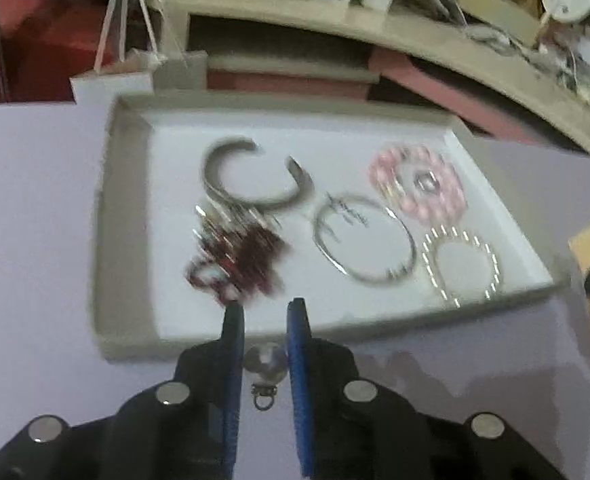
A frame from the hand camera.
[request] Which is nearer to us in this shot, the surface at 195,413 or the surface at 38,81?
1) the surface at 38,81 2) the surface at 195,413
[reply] 2)
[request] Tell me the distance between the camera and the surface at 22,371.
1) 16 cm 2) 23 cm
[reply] 1)
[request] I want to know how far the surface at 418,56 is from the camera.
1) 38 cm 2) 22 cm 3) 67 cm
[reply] 3)
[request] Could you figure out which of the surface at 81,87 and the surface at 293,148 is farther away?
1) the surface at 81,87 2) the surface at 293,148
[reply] 1)
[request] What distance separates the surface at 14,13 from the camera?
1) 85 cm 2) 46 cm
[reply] 2)
